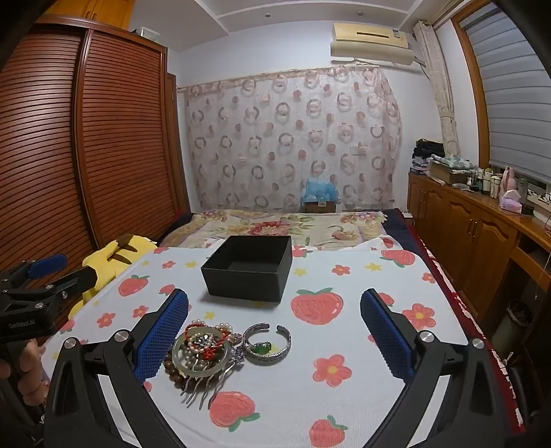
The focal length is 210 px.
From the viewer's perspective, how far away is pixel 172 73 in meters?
1.782

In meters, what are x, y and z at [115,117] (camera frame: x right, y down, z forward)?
(-0.841, -0.606, 0.756)

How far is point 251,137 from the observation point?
2.057m

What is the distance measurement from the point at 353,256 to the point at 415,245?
77.3 cm

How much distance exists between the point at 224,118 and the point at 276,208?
1.153 m

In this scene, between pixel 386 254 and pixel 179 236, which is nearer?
pixel 386 254

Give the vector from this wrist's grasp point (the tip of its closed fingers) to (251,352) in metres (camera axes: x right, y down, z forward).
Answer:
(-0.029, 0.108, 0.098)

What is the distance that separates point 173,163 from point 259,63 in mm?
1461

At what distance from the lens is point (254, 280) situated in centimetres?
30.9

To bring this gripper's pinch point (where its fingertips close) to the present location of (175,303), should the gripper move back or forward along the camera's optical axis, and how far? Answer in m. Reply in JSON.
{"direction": "back", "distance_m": 0.039}

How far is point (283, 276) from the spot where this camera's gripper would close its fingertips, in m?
0.209

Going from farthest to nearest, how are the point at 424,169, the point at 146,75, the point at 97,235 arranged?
the point at 424,169, the point at 146,75, the point at 97,235

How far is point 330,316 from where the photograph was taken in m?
0.279

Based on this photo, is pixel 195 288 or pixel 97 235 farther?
pixel 97 235

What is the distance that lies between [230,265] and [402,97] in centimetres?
234.0

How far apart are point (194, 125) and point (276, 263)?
7.515ft

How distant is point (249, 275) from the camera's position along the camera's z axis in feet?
1.008

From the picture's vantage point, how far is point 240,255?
0.439 m

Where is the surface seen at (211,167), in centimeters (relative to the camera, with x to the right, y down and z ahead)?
(-71.7, -73.5, 225.4)

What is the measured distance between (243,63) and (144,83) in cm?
132.3

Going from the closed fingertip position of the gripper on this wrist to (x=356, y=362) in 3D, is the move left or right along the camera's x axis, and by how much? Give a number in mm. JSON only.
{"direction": "right", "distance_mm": 94}

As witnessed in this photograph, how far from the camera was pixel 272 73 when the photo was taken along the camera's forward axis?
5.720 ft

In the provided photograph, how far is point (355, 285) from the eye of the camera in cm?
33.2

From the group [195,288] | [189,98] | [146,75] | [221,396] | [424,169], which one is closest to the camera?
[221,396]

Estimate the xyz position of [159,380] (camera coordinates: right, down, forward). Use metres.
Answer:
(-0.142, 0.183, 0.185)

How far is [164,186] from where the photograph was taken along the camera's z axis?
1.268m

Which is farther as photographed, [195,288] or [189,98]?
[189,98]
